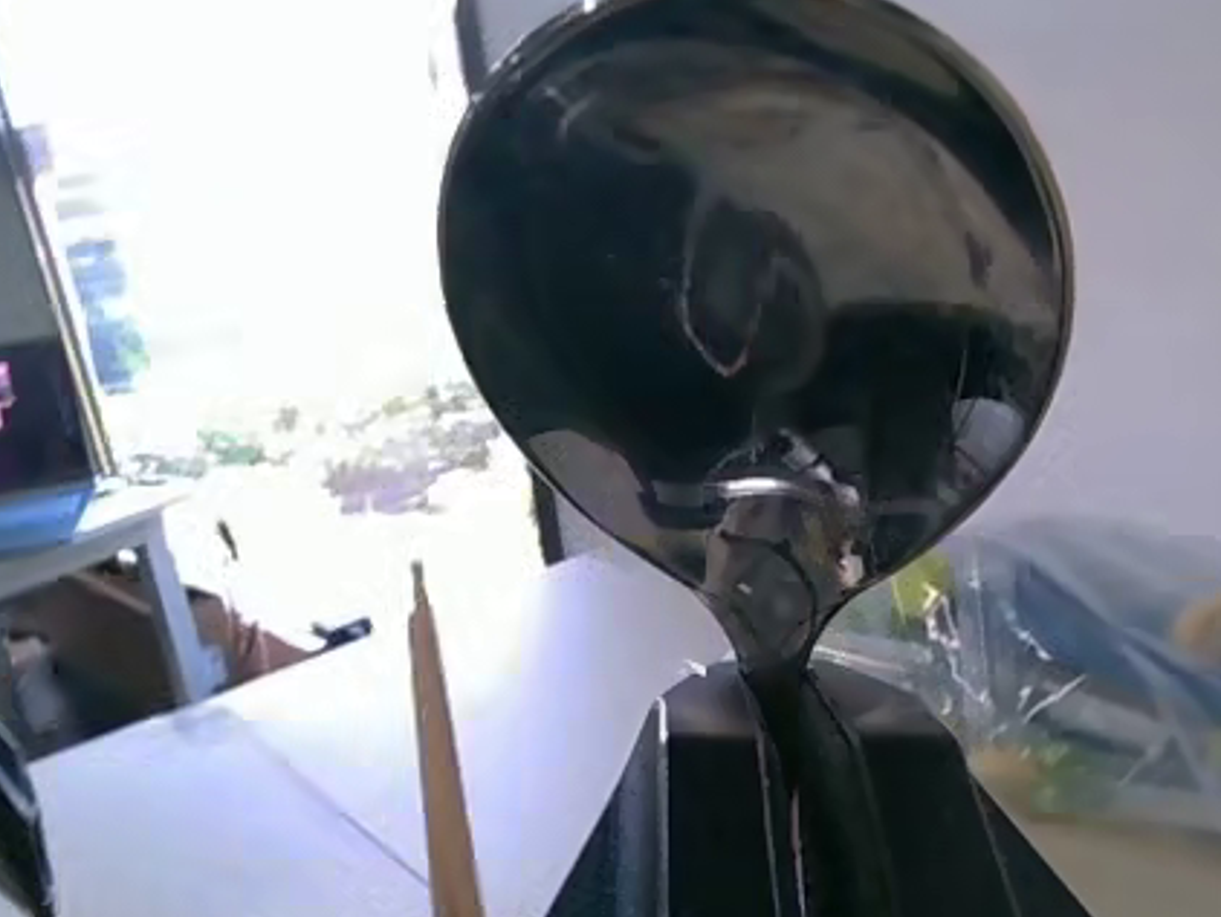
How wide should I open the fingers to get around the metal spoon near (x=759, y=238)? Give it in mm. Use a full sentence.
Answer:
For the metal spoon near (x=759, y=238), the width is 57 mm.
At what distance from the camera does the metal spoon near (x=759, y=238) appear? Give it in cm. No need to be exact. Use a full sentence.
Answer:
The estimated depth of the metal spoon near (x=759, y=238) from the camera is 10 cm.
